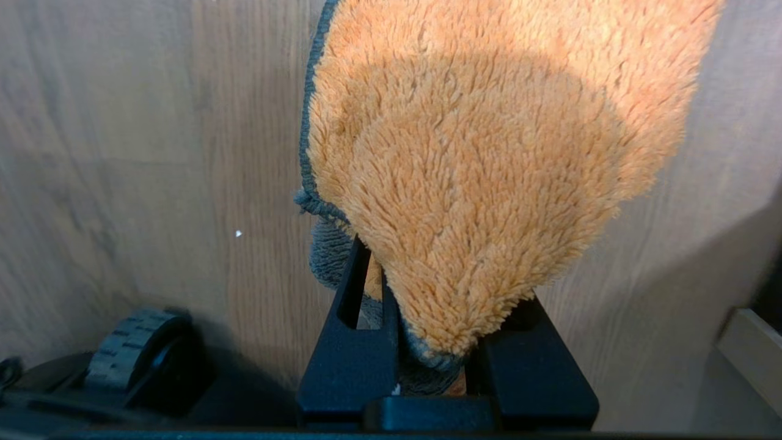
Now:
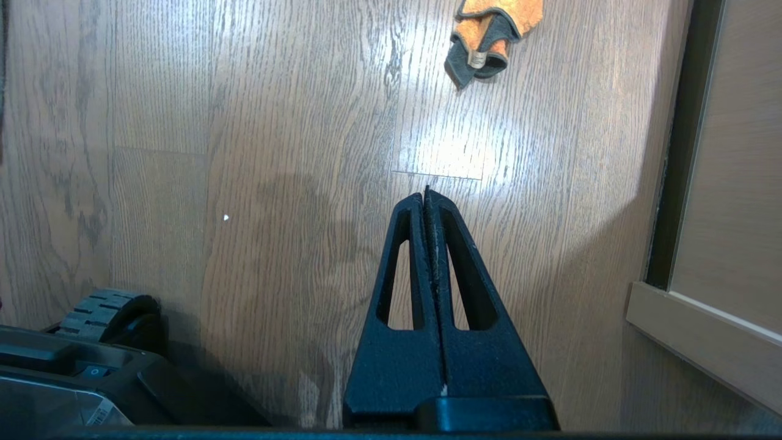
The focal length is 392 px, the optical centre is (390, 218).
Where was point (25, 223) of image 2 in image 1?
[42, 240]
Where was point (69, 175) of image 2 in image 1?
[67, 191]
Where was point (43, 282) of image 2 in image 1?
[77, 292]
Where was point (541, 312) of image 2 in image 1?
[607, 333]
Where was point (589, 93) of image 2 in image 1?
[728, 58]
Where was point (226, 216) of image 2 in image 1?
[238, 232]
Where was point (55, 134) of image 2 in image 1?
[38, 147]
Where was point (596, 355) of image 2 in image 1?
[668, 377]
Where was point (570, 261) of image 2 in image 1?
[653, 281]
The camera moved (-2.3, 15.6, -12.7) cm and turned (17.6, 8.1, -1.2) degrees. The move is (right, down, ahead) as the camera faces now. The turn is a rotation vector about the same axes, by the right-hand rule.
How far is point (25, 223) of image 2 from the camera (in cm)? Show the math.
Match in image 1: (42, 240)
Lens distortion: small
With the camera's turn undone = (42, 240) rotated by (-17.6, -8.1, 1.2) degrees = (-106, 372)
Disparity in y = 372 - 223 = 149 px
Pixels from centre = 372 - 218 = 154 px
Depth = (focal length · move down - pixels from centre · move ahead) / disparity = (392 · 15.6 - 154 · (-12.7)) / 149 = (6115.2 - (-1955.8)) / 149 = 8071 / 149 = 54.2 cm
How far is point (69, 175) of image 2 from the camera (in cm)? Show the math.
Match in image 1: (67, 191)
Lens distortion: small
With the camera's turn undone = (67, 191) rotated by (-17.6, -8.1, 1.2) degrees = (-50, 310)
Disparity in y = 310 - 175 = 135 px
Pixels from centre = 310 - 218 = 92 px
Depth = (focal length · move down - pixels from centre · move ahead) / disparity = (392 · 15.6 - 92 · (-12.7)) / 135 = (6115.2 - (-1168.4)) / 135 = 7283.6 / 135 = 54.0 cm
